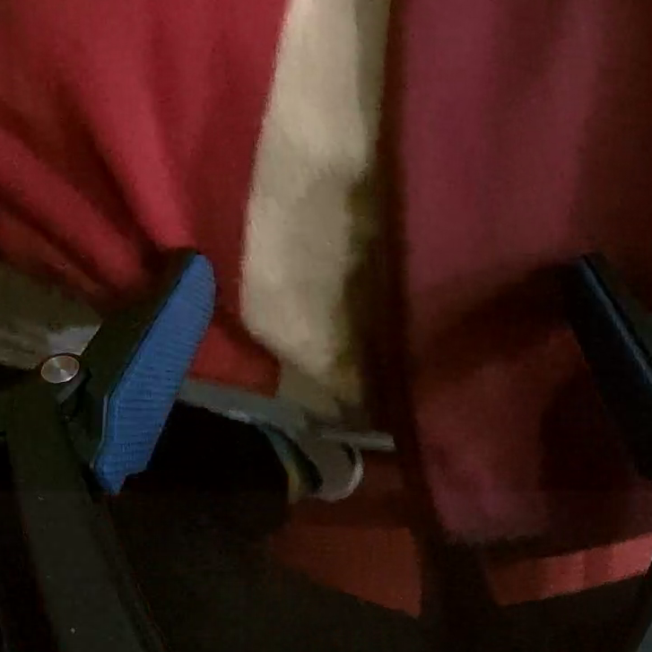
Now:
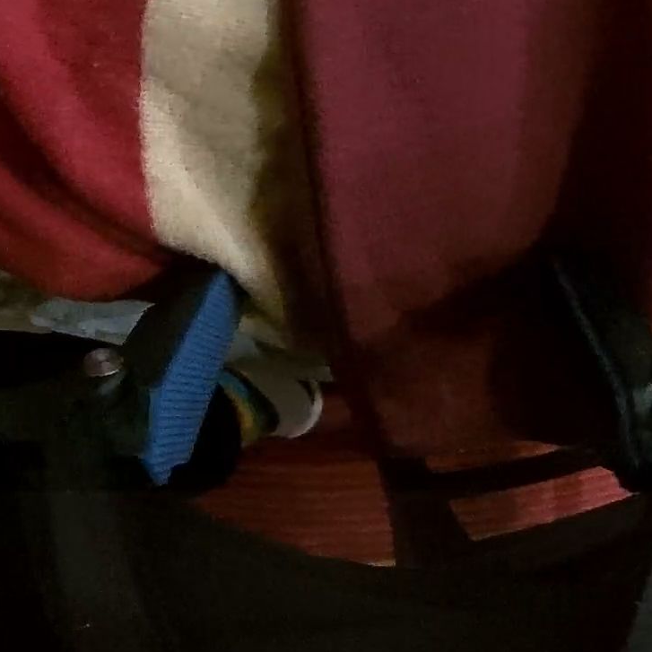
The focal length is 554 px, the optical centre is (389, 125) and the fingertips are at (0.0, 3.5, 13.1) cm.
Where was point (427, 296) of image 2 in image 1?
[480, 354]
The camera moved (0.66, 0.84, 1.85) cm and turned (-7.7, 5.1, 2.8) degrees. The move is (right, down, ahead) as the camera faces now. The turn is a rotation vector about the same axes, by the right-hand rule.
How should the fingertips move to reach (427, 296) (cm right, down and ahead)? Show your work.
Same point in image 1: (480, 354)
Lens distortion: too large to triangulate
Depth by eye ≈ 10.5 cm
Right of the camera = (x - centre x) × depth / focal length = (427 - 389) × 10.5 / 554 = 0.7 cm
Down from the camera = (y - centre y) × depth / focal length = (296 - 125) × 10.5 / 554 = 3.2 cm
Offset = (right, down, depth) - fingertips = (0.7, 3.2, 10.5) - (0.0, 3.5, 13.1) = (0.7, -0.3, -2.6) cm
Between the fingers? yes
